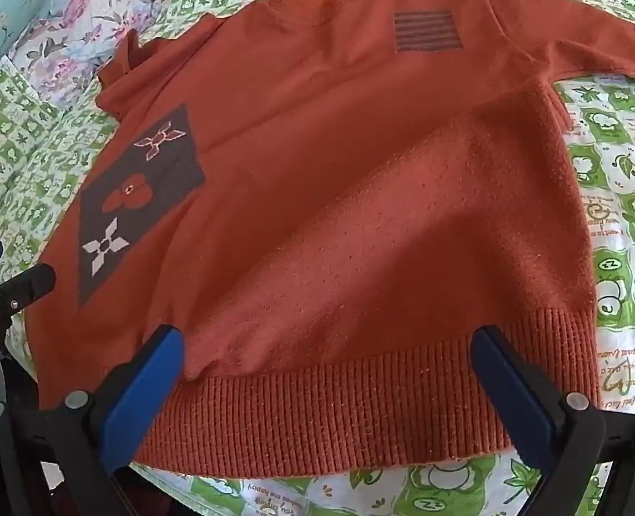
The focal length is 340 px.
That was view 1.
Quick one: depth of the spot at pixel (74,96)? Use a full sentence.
The camera is separated from the spot at pixel (74,96) by 51.3 cm.
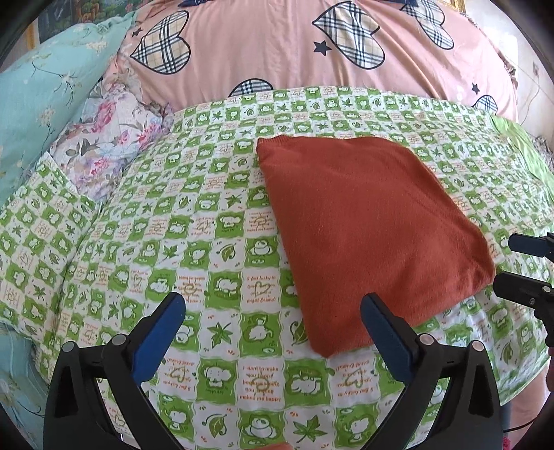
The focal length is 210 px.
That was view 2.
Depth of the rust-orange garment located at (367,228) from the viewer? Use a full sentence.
The distance from the camera to the rust-orange garment located at (367,228) is 20.1 cm.
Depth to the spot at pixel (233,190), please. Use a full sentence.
Measured from the camera, the spot at pixel (233,190) is 32.4 cm away.
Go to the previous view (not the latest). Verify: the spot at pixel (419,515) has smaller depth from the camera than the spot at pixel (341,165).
yes
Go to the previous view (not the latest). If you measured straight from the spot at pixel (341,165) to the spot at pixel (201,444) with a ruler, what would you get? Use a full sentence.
The actual distance between the spot at pixel (341,165) and the spot at pixel (201,444) is close to 20.2 cm.
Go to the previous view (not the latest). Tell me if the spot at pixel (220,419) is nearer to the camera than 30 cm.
yes
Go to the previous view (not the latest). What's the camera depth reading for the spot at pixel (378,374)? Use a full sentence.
The spot at pixel (378,374) lies at roughly 16.2 cm from the camera.
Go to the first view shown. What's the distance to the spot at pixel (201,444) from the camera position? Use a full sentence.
The distance from the camera to the spot at pixel (201,444) is 16.3 cm.
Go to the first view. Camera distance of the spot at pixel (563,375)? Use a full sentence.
The estimated depth of the spot at pixel (563,375) from the camera is 11.4 cm.
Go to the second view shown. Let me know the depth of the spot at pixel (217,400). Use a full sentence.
The z-distance from the camera to the spot at pixel (217,400) is 14.1 cm.
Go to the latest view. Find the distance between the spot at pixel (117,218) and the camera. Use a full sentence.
From the look of it, the spot at pixel (117,218) is 32.4 cm from the camera.
